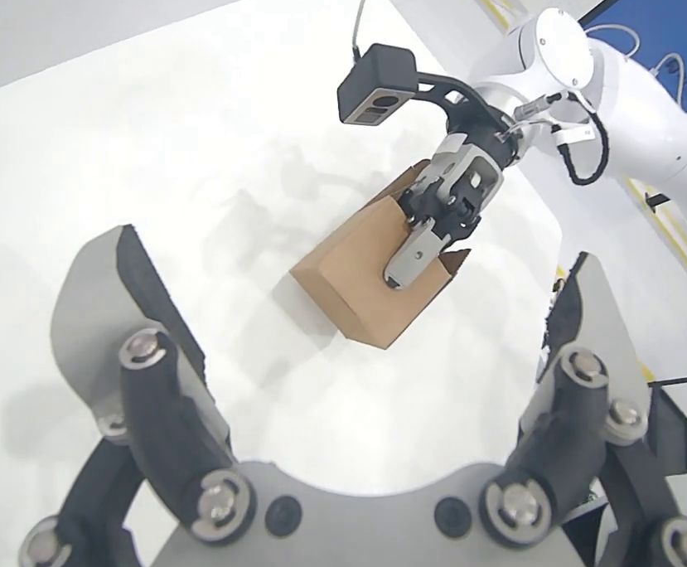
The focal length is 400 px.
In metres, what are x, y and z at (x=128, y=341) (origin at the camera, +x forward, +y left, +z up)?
(0.079, 0.040, -0.011)

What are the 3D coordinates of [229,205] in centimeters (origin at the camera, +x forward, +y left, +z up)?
(34.7, 9.9, 6.8)

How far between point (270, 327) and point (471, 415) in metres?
0.25

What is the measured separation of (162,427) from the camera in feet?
0.22

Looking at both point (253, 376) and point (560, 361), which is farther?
point (253, 376)

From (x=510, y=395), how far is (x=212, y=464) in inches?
19.45

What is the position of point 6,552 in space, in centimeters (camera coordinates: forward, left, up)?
(21.6, 17.6, -14.1)

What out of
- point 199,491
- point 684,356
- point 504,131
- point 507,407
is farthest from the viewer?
point 684,356

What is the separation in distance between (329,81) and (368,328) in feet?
1.07

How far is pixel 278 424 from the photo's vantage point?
32.0 centimetres

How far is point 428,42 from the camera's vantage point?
1.80m

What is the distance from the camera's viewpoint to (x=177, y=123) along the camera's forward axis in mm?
338

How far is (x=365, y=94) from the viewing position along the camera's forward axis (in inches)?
9.80

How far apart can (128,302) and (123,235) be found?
22 mm

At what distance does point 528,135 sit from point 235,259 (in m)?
0.26

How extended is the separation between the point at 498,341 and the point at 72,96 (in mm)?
510

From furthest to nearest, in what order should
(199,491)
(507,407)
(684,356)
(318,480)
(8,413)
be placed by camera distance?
(684,356) > (507,407) > (318,480) > (8,413) > (199,491)

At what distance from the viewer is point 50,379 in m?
0.25

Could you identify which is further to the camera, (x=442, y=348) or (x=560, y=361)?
(x=442, y=348)

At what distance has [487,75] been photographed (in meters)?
0.33

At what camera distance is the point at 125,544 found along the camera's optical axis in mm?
80

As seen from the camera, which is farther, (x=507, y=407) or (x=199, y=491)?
(x=507, y=407)

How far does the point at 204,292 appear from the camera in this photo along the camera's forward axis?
31.5cm
